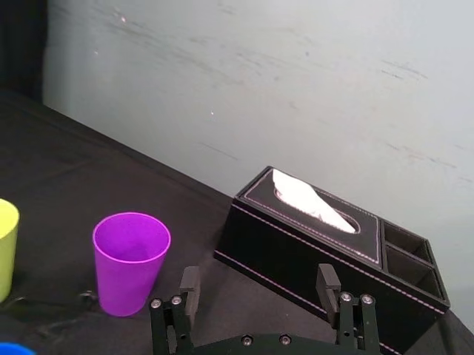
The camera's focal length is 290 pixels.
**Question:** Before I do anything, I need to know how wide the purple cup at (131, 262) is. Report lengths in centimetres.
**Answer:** approximately 5.5 centimetres

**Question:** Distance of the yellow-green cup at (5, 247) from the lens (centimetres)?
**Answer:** approximately 21.9 centimetres

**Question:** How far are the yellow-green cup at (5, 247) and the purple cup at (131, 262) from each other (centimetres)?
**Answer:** approximately 9.5 centimetres

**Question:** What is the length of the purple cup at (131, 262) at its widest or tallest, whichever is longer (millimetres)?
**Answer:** approximately 93 millimetres

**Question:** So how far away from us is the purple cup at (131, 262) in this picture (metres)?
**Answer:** approximately 0.226 metres

